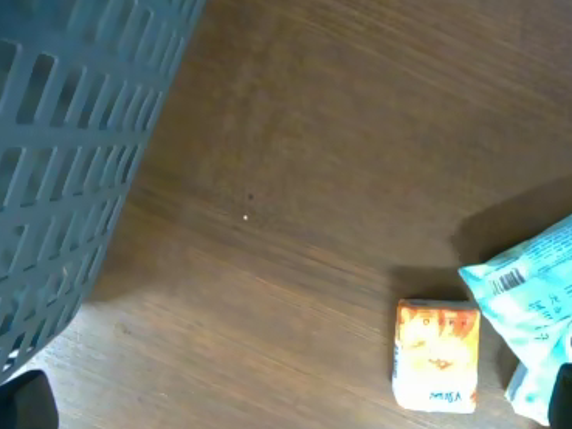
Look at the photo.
**Find the distance between the teal packet seen at (568,267) and the camera. Answer in cm.**
It's roughly 31.3 cm from the lens.

**How far away from the viewer does the spot at pixel (5,287) sit? Answer in cm.**
About 24.6 cm from the camera.

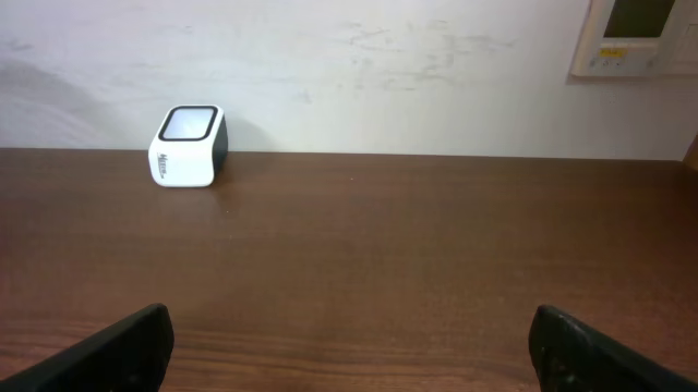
**Find the distance between the pale wall panel seen at (639,32) and the camera. Answer in cm.**
It's roughly 50.3 cm from the lens.

**How far away from the viewer does the spot at pixel (212,368) sit? Answer in cm.**
About 26.5 cm from the camera.

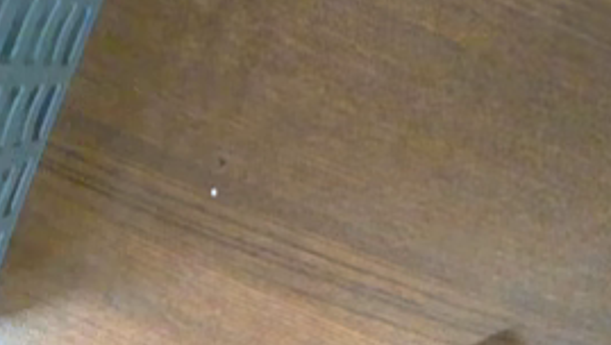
**Find the distance between the spot at pixel (303,60) and the camera. Answer in cm.**
It's roughly 36.5 cm from the lens.

**How far away from the viewer does the spot at pixel (210,194) sit? Answer in cm.**
About 37.3 cm from the camera.

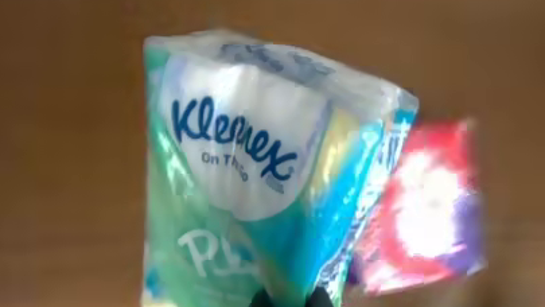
**Find the distance between the spot at pixel (483,116) and the camera. Answer in cm.**
It's roughly 50.2 cm from the lens.

**How far away from the viewer does the spot at pixel (533,276) sit? Answer in cm.**
About 49.1 cm from the camera.

